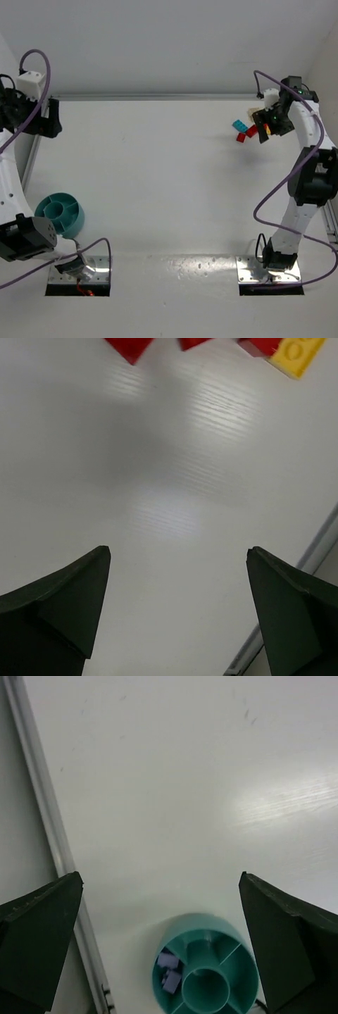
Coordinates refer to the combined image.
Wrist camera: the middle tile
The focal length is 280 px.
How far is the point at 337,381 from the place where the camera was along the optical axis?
0.238 meters

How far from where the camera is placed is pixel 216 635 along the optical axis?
38.1 centimetres

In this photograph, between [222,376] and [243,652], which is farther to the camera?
[243,652]

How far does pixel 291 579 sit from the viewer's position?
9.2 cm

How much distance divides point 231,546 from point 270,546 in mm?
47

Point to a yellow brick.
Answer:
[297, 354]

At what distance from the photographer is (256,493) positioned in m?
0.284

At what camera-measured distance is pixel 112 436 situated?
25.1cm

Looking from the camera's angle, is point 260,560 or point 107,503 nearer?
point 260,560

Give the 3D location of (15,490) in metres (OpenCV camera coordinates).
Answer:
(-0.145, -0.016, 0.269)

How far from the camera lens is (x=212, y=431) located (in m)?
0.254

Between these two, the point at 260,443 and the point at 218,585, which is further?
the point at 218,585

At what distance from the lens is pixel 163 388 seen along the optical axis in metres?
0.235

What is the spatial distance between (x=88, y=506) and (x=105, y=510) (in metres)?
0.018

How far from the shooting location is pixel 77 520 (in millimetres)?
287

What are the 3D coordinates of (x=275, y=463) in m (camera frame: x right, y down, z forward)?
(0.105, -0.043, 0.270)

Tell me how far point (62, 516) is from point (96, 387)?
0.129m

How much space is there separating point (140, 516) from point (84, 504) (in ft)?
0.187
